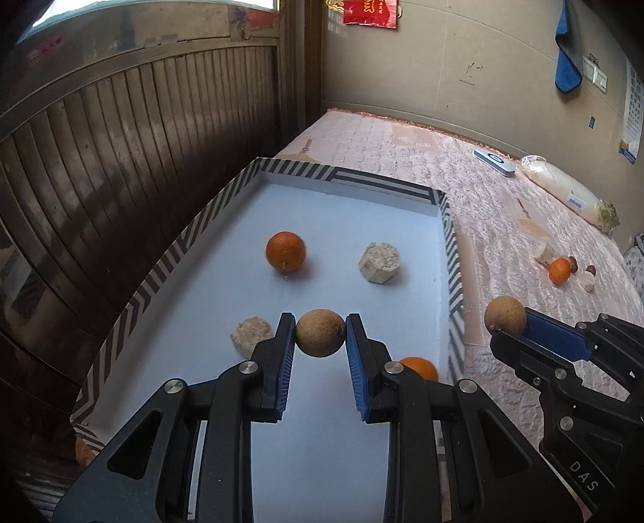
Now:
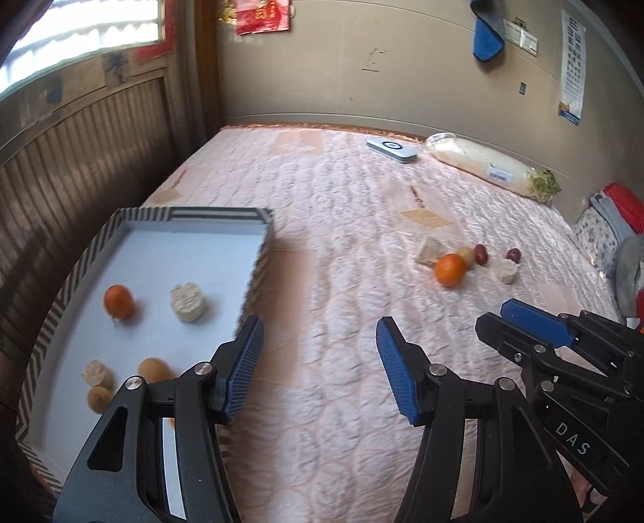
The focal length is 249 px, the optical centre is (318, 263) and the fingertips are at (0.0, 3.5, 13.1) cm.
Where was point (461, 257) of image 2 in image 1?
[568, 261]
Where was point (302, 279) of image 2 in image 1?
[469, 258]
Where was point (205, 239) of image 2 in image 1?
[367, 206]
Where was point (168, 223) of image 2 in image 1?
[324, 183]
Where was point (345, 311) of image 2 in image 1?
[503, 290]
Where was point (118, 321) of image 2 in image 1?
[280, 273]
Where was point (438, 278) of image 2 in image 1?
[550, 276]
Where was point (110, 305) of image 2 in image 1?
[281, 253]
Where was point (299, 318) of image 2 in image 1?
[475, 289]
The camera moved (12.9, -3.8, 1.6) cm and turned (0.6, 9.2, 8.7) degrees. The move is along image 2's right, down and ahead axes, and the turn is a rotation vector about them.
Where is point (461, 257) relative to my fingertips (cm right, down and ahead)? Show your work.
Match in image 1: (568, 261)
Lens distortion: too large to triangulate
Depth by eye ≈ 21.8 cm
Right of the camera ≈ 14.3 cm
Down from the camera ≈ -0.6 cm
Offset = (right, down, depth) - fingertips = (14.3, -0.6, 21.8) - (0.0, 3.5, 13.1) = (14.3, -4.1, 8.7) cm
Between the fingers? no
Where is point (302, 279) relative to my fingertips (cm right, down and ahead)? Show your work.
Match in image 1: (469, 258)
Lens distortion: too large to triangulate
Depth by eye ≈ 22.9 cm
Right of the camera = (x - centre x) × depth / focal length = (302 - 318) × 22.9 / 249 = -1.5 cm
Down from the camera = (y - centre y) × depth / focal length = (279 - 263) × 22.9 / 249 = 1.5 cm
Offset = (right, down, depth) - fingertips = (-1.5, 1.5, 22.9) - (0.0, 3.5, 13.1) = (-1.5, -2.0, 9.8) cm
Between the fingers? no
